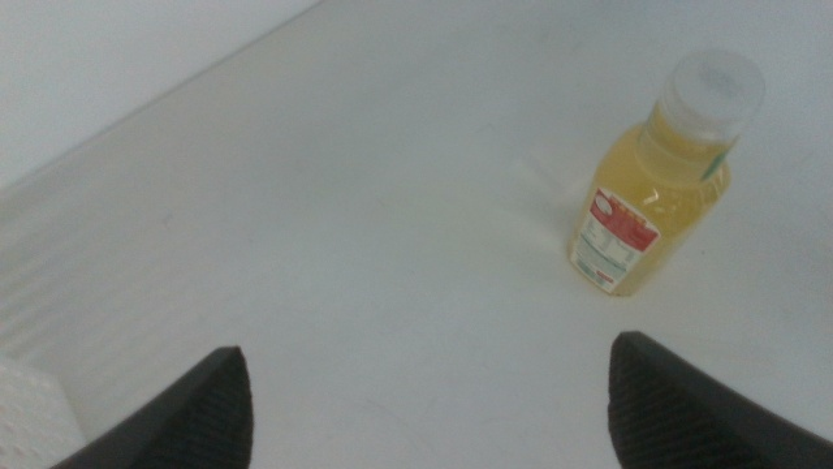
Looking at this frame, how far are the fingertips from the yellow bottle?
about 21.7 cm
